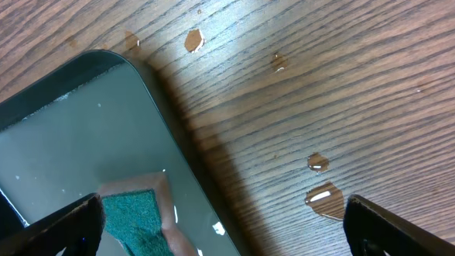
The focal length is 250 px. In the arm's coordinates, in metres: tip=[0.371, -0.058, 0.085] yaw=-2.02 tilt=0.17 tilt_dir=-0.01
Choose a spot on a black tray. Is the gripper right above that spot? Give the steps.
Black tray: pixel (158, 106)
Spot straight below the gripper: (232, 129)
Offset right in the image ≈ -0.045 m
Offset up in the image ≈ 0.022 m
Image right, in the arm's axes = (cos(yaw), sin(yaw)) = (cos(-2.02), sin(-2.02)) = (-0.434, -0.901)
Image up, in the arm's axes = (-sin(yaw), cos(yaw)) = (0.901, -0.434)
Move = offset right × image right + offset up × image up = -0.045 × (-0.434, -0.901) + 0.022 × (0.901, -0.434) = (0.039, 0.031) m
New position = tip + move = (0.371, -0.058) + (0.039, 0.031) = (0.410, -0.027) m
Distance to move = √(0.039² + 0.031²) = 0.050 m
Lined up (within 0.02 m)? 0.050 ≥ 0.02, so no
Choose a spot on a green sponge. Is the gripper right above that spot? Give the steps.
Green sponge: pixel (132, 217)
Spot straight below the gripper: (232, 129)
Offset right in the image ≈ -0.072 m
Offset up in the image ≈ -0.065 m
Image right, in the arm's axes = (cos(yaw), sin(yaw)) = (cos(-2.02), sin(-2.02)) = (-0.434, -0.901)
Image up, in the arm's axes = (-sin(yaw), cos(yaw)) = (0.901, -0.434)
Move = offset right × image right + offset up × image up = -0.072 × (-0.434, -0.901) + (-0.065) × (0.901, -0.434) = (-0.027, 0.093) m
New position = tip + move = (0.371, -0.058) + (-0.027, 0.093) = (0.344, 0.035) m
Distance to move = √((-0.027)² + 0.093²) = 0.097 m
Lined up (within 0.02 m)? 0.097 ≥ 0.02, so no
